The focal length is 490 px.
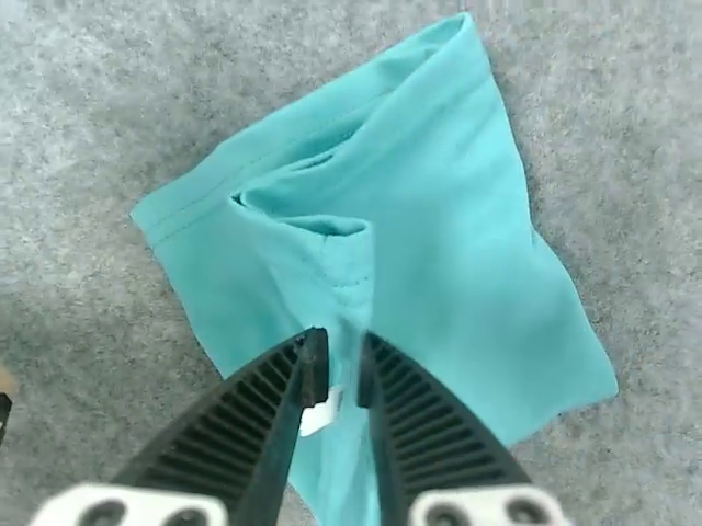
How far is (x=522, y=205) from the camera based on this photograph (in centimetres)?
19.2

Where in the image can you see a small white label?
(319, 416)

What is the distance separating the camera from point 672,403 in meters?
0.238

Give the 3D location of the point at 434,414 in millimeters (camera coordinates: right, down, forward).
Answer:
(14, 30, 98)

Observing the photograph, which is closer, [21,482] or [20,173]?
[20,173]

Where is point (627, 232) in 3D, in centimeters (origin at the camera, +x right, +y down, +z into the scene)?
(11.6, -1.3, 21.6)

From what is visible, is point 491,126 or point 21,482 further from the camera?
point 21,482

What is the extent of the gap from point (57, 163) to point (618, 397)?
264mm

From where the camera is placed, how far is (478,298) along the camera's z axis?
19.8 cm

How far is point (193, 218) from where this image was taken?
0.178 m

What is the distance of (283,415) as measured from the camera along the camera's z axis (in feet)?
0.330

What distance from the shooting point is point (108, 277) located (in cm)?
20.6

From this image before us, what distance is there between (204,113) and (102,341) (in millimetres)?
106

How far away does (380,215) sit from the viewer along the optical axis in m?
0.181

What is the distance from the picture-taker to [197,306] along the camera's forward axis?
0.616 feet

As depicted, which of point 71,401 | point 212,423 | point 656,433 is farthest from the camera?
point 656,433

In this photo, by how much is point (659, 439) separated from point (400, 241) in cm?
17.1

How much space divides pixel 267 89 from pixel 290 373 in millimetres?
124
